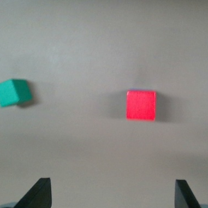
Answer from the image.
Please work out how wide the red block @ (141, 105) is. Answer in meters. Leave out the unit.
0.053
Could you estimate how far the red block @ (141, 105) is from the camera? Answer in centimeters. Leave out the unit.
38.4
